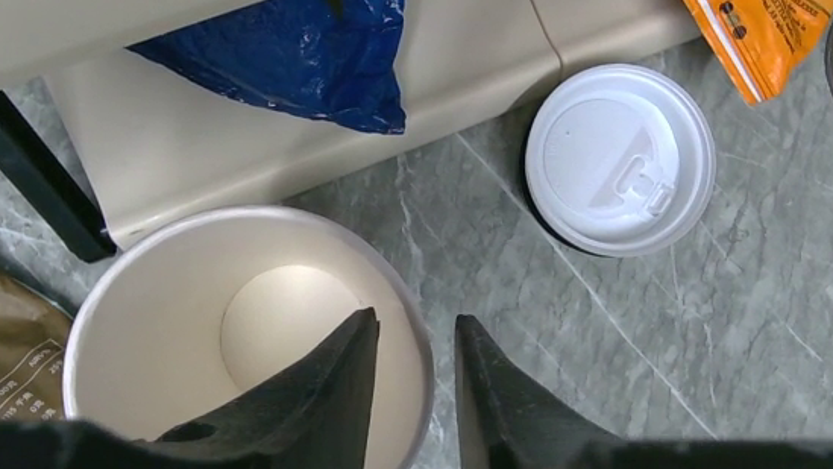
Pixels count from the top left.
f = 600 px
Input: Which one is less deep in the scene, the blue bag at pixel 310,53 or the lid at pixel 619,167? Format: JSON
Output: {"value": "blue bag"}
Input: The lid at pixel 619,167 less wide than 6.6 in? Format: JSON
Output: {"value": true}
